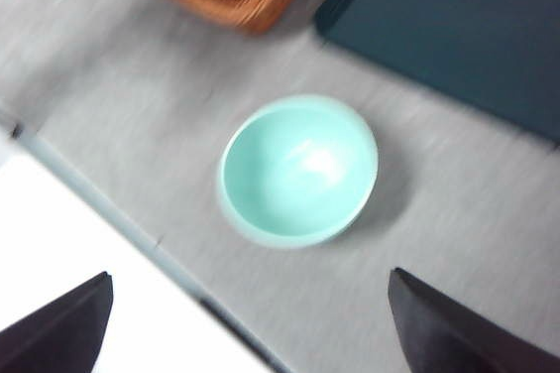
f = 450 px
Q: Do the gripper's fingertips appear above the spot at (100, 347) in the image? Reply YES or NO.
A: YES
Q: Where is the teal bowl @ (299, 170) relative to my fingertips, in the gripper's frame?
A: Right by 4.3 centimeters, down by 6.4 centimeters, forward by 26.2 centimeters
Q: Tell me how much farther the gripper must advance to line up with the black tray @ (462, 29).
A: 30.5 centimeters
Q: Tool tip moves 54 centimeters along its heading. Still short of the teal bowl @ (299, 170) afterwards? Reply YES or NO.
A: NO
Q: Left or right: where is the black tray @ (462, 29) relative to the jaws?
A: Right
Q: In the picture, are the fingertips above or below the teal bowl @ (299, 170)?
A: Below
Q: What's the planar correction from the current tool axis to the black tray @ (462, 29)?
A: Right by 18.3 centimeters, up by 5.0 centimeters
